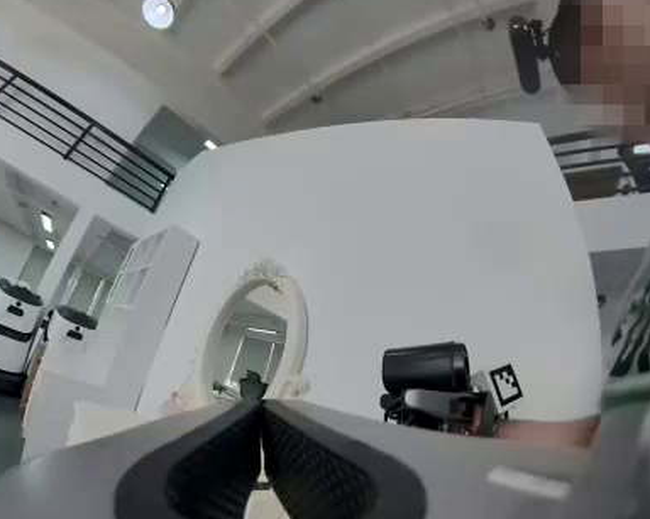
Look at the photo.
Prompt: camera to the spot at (198, 176) distance pls
Response: It's about 2.59 metres away.

Prompt: camera to the spot at (92, 154) distance pls
Response: It's about 2.59 metres away.

Prompt: camera to the spot at (374, 103) distance pls
Response: It's about 4.38 metres away.

